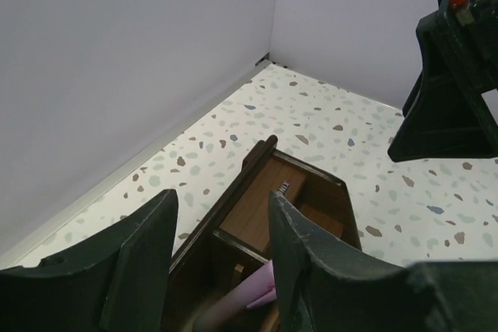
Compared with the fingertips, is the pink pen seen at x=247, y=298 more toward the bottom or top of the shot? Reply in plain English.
The pink pen seen at x=247, y=298 is nearer the bottom of the shot than the fingertips.
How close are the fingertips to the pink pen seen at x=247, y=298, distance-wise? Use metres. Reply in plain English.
It measures 0.102 m.
